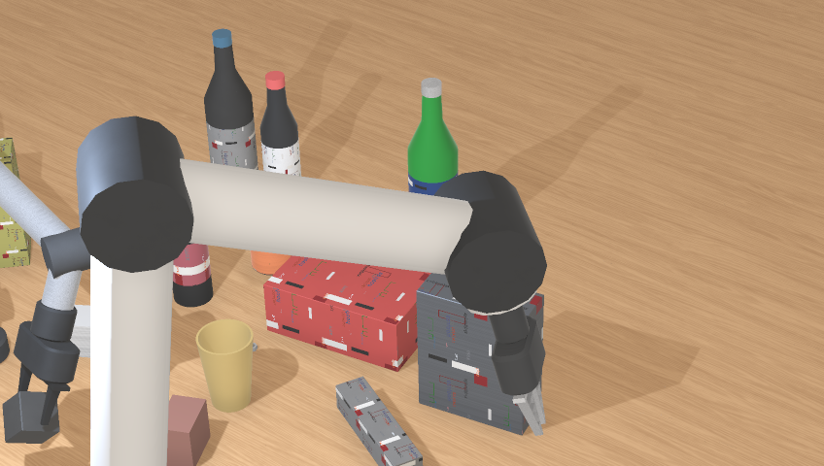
**Question:** gripper aperture needed for the cup in feet? Reply in plain English.
**Answer:** It measures about 0.2 ft.

**Question:** From end to end, how long is the cup in feet? Reply in plain English.
**Answer:** Estimated 0.4 ft.

**Question:** Along the viewing direction, how far away is the cup in feet? Reply in plain English.
**Answer:** The camera is 7.6 ft from the cup.

